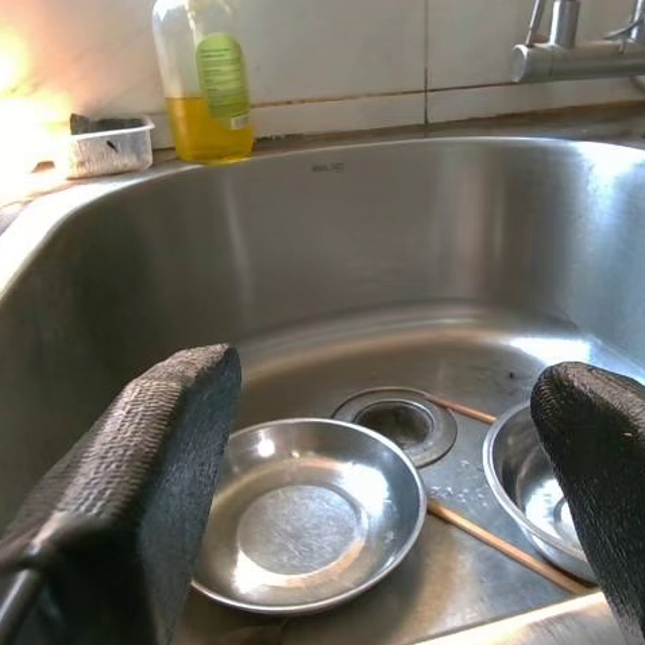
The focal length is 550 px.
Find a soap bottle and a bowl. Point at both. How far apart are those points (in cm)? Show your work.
Soap bottle: at (200, 54), depth ≈ 41.9 cm
Bowl: at (319, 506), depth ≈ 37.8 cm
Offset in the image plane ≈ 34.6 cm
Depth offset = 41.9 − 37.8 = 4.1 cm
Straight-line distance = √(offset in the image plane² + depth offset²) = √(34.6² + 4.1²) = 34.8 cm
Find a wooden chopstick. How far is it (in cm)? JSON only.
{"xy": [544, 570], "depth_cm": 32.9}
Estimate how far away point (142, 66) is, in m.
0.468
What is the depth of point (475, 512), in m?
0.376
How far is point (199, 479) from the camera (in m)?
0.077
